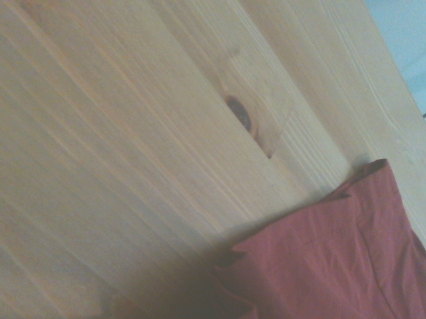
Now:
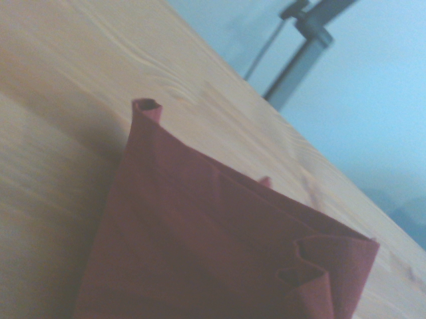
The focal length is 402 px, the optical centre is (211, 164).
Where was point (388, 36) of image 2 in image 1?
out of view
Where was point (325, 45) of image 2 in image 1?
out of view
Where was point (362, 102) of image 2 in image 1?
out of view
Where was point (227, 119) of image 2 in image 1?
out of view
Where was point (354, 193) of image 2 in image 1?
out of view
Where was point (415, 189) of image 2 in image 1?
out of view
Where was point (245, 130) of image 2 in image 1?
out of view
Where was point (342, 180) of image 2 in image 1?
out of view
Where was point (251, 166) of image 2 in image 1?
out of view
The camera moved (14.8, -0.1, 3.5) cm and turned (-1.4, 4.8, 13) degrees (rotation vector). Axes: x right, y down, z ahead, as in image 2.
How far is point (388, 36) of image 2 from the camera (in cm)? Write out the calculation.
Match in image 1: out of view, so can't triangulate
Estimated depth: about 69.5 cm
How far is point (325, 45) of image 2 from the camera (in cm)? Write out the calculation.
Match in image 1: out of view, so can't triangulate
Estimated depth: about 59.3 cm
